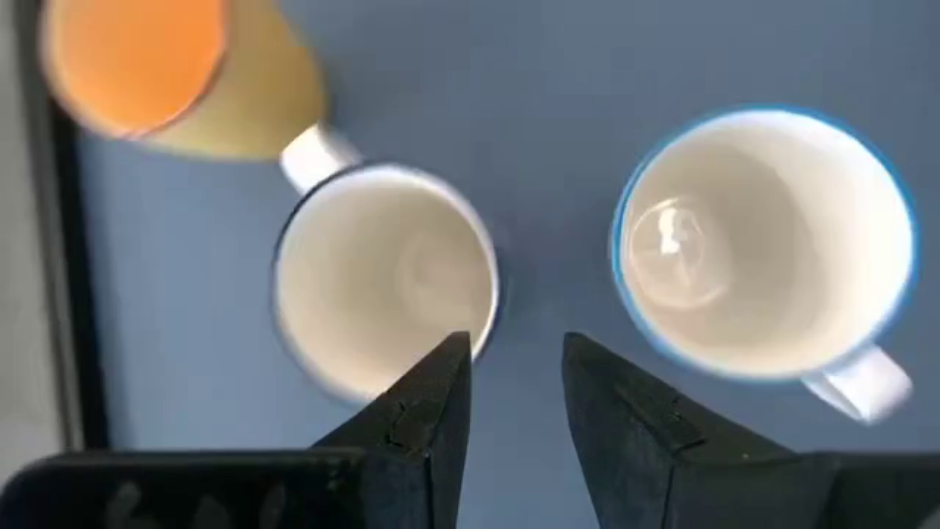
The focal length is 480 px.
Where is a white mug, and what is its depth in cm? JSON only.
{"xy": [765, 240], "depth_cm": 20.4}
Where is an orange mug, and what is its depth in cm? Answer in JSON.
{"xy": [187, 75], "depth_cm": 21.5}
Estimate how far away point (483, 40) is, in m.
0.257
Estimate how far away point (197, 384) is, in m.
0.296
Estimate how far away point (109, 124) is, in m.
0.194
